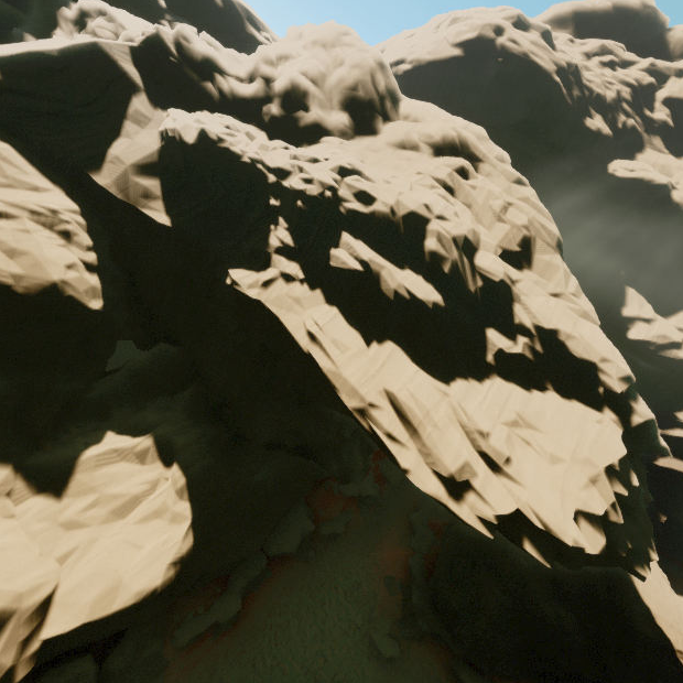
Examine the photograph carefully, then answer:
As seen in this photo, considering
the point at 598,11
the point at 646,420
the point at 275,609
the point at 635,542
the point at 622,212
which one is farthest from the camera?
the point at 598,11

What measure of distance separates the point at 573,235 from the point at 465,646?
54806 mm

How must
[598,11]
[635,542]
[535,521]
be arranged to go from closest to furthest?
[535,521], [635,542], [598,11]

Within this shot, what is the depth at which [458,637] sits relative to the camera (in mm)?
20980

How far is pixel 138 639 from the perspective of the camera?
1434 centimetres

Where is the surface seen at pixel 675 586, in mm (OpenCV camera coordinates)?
(40545, 29703, 42732)

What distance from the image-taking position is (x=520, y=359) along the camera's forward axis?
52.7ft

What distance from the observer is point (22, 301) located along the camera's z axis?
1367cm

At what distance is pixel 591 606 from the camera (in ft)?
68.9

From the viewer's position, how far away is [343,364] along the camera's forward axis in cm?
1441

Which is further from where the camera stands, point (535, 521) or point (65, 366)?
point (65, 366)

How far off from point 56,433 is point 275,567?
13.7m

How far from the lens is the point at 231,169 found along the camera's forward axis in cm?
1830

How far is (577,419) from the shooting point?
14856 millimetres

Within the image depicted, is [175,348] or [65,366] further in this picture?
[175,348]

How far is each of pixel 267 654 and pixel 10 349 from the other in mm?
17695

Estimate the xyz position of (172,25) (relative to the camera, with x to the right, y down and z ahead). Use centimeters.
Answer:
(-1790, -3343, 3725)

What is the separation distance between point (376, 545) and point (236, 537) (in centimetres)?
1357

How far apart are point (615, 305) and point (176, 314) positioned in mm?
55371

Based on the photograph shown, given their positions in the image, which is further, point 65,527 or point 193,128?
point 193,128

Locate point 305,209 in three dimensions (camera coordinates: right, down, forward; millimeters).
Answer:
(-1776, -6538, 17466)

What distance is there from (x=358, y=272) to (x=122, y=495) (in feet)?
43.8

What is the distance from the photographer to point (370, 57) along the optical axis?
77.3ft
